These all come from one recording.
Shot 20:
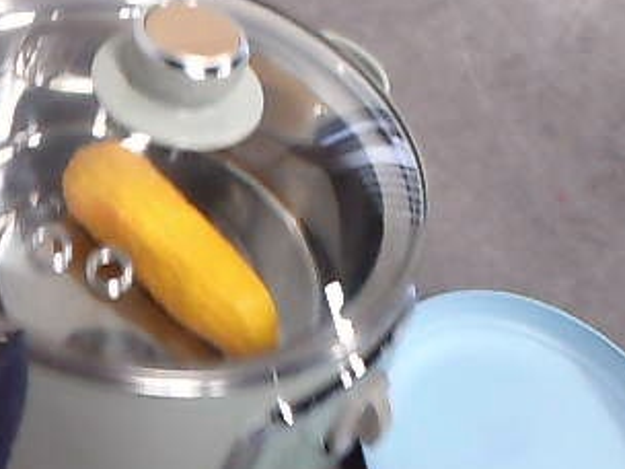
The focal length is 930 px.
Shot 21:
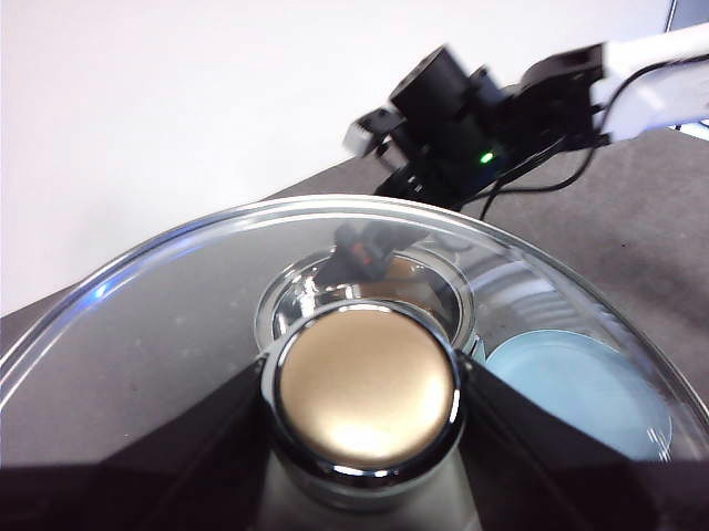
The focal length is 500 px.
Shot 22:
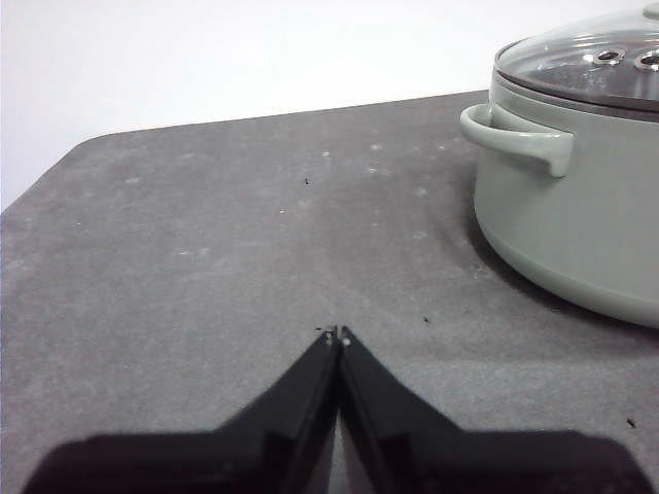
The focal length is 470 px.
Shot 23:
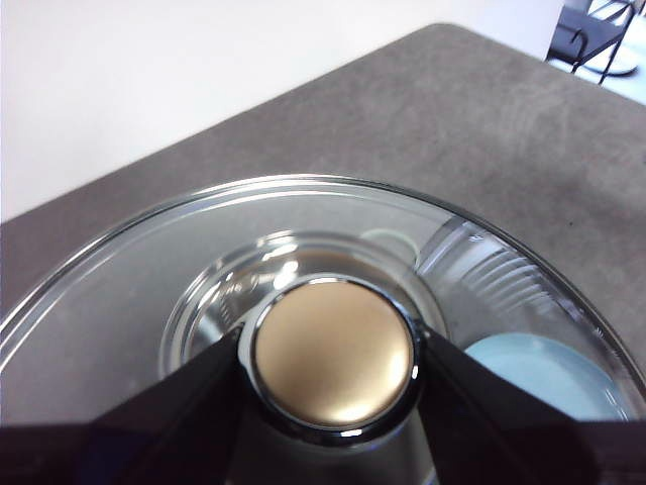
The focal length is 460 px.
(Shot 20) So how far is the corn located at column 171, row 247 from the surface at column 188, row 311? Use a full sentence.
Measured point to point, the corn located at column 171, row 247 and the surface at column 188, row 311 are 31 mm apart.
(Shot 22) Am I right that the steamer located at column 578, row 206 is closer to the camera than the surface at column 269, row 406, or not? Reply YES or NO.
NO.
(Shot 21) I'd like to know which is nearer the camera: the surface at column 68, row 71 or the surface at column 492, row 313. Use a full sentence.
Looking at the surface at column 68, row 71 and the surface at column 492, row 313, what sits nearer the lens is the surface at column 492, row 313.
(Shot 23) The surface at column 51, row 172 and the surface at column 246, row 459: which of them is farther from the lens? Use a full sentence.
Between the surface at column 246, row 459 and the surface at column 51, row 172, the one that lies farther from the camera is the surface at column 51, row 172.
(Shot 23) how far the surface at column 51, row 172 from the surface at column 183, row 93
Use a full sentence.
distance from the surface at column 51, row 172 to the surface at column 183, row 93 is roughly 226 mm
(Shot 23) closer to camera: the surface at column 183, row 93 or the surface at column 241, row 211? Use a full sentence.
From the camera's viewpoint, the closer of the surface at column 183, row 93 and the surface at column 241, row 211 is the surface at column 241, row 211.
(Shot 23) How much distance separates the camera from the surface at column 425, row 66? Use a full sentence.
Measured from the camera, the surface at column 425, row 66 is 926 mm away.
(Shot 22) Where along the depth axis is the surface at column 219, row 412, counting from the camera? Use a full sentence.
The range from the camera to the surface at column 219, row 412 is 260 mm.
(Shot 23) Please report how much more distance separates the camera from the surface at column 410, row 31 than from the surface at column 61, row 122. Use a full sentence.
Subtracting the depth of the surface at column 61, row 122 from that of the surface at column 410, row 31 gives 397 mm.
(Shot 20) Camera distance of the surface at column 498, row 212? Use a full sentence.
The distance from the camera to the surface at column 498, row 212 is 643 mm.
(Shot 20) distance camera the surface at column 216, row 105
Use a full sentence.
Seen from the camera, the surface at column 216, row 105 lies at a depth of 368 mm.
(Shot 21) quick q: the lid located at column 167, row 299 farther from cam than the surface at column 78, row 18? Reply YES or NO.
NO.
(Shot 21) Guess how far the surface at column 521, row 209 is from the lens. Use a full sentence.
The estimated depth of the surface at column 521, row 209 from the camera is 846 mm.
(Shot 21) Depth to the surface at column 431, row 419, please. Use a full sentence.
The distance between the camera and the surface at column 431, row 419 comes out to 96 mm.
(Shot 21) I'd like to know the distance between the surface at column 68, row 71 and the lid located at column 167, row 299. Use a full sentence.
The distance of the surface at column 68, row 71 from the lid located at column 167, row 299 is about 672 mm.
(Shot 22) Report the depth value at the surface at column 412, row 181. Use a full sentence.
The scene depth at the surface at column 412, row 181 is 494 mm.
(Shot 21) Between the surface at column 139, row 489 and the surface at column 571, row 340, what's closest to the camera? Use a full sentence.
Of the two, the surface at column 139, row 489 and the surface at column 571, row 340, the one nearest the camera is the surface at column 139, row 489.
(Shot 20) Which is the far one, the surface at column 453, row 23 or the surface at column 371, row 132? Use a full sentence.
When the surface at column 453, row 23 and the surface at column 371, row 132 are compared by camera distance, the farther is the surface at column 453, row 23.
